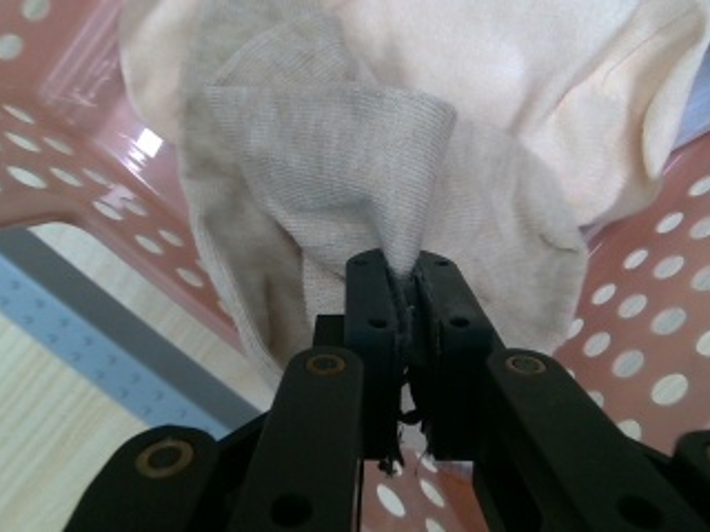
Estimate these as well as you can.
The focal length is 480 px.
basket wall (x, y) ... <682, 322>
